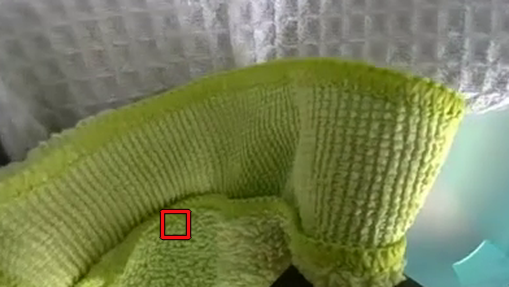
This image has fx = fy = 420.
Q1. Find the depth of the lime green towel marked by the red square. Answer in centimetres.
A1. 10.4 centimeters.

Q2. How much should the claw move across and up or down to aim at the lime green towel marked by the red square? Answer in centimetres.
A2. Left by 4.1 centimeters, up by 1.3 centimeters.

